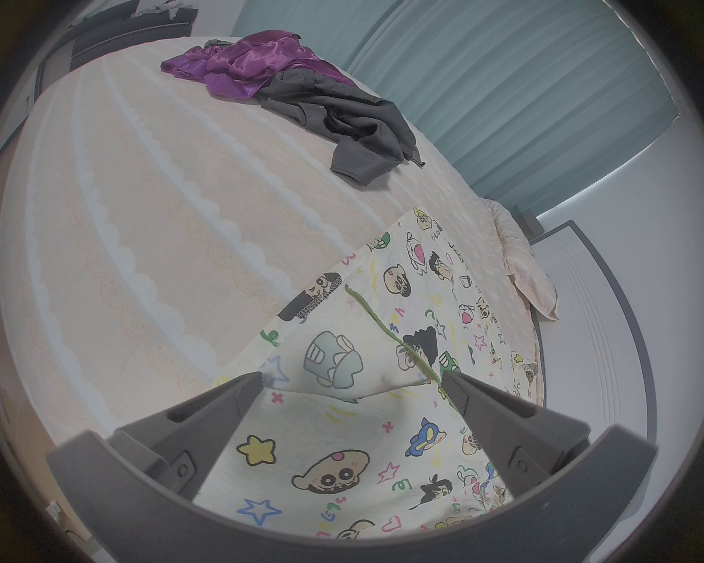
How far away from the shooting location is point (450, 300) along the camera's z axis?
25.5 centimetres

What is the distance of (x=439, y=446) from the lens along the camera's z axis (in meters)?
0.145

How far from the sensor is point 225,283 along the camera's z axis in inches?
4.68

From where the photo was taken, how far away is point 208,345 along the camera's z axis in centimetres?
9.8

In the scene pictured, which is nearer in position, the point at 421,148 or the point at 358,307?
the point at 358,307

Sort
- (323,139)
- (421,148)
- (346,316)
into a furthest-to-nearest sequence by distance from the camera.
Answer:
(421,148), (323,139), (346,316)

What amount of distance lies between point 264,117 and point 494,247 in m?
0.754

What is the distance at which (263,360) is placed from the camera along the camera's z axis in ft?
0.372

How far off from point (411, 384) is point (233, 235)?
0.666ft

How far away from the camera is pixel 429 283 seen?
242 millimetres

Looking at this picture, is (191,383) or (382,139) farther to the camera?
(382,139)

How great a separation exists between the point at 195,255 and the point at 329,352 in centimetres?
12.4

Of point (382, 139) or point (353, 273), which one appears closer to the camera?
point (353, 273)

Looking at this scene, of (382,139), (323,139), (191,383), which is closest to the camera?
(191,383)

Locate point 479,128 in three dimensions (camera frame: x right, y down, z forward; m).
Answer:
(0.846, -1.011, 0.882)

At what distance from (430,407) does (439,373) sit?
0.131 ft

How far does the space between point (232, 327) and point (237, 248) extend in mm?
60

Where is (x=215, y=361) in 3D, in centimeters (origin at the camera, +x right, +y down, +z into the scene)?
(-8.4, 5.0, 9.7)

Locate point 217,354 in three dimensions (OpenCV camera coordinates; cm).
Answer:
(-8.4, 4.6, 9.9)

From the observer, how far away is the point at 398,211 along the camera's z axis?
28.2cm

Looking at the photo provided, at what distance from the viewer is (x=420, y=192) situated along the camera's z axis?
37.3cm

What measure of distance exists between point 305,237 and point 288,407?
0.138 meters

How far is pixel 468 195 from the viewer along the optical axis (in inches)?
28.75
